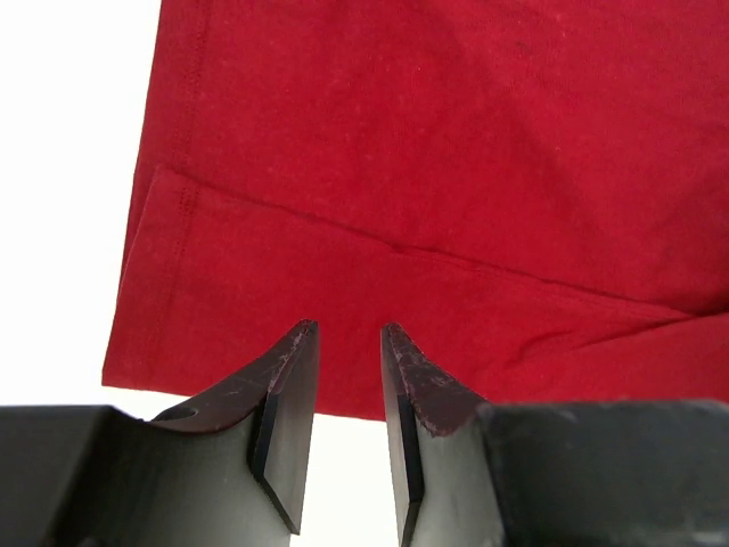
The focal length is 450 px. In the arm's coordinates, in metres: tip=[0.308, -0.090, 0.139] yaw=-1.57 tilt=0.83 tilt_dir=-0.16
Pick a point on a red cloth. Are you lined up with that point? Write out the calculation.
Red cloth: at (494, 177)
Going straight down, the gripper lands at: (323, 291)
Error right in the picture ~ 0.110 m
Error up in the picture ~ 0.071 m
Picture right, in the arm's axes = (cos(yaw), sin(yaw)) = (cos(-1.57), sin(-1.57)) = (0.001, -1.000)
Picture up, in the arm's axes = (-sin(yaw), cos(yaw)) = (1.000, 0.001)
Move = error right * picture right + error up * picture up = 0.110 * (0.001, -1.000) + 0.071 * (1.000, 0.001) = (0.071, -0.110) m
New position = tip + move = (0.308, -0.090) + (0.071, -0.110) = (0.379, -0.200) m
Length of the move = sqrt(0.071**2 + (-0.110)**2) = 0.131 m
Lined up (within 0.02 m)? 0.131 >= 0.02, so no
